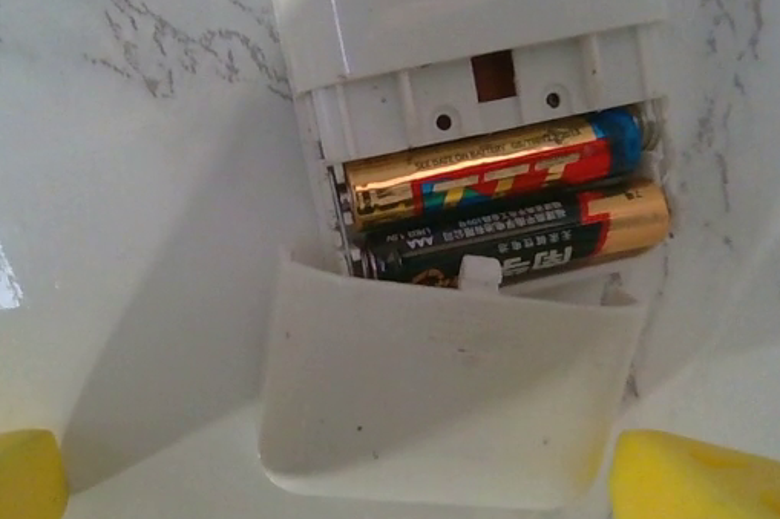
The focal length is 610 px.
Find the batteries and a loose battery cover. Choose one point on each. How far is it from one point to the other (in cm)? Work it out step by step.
Batteries: at (500, 182), depth: about 8.3 cm
Loose battery cover: at (446, 381), depth: about 8.0 cm
Gap in the image plane: about 2.8 cm
Depth gap = 8.3 - 8.0 = 0.3 cm
Total distance = sqrt(gap in the image plane^2 + depth gap^2) = sqrt(2.8^2 + 0.3^2) = 2.8 cm
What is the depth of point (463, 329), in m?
0.079
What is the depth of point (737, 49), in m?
0.099
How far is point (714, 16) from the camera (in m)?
0.098
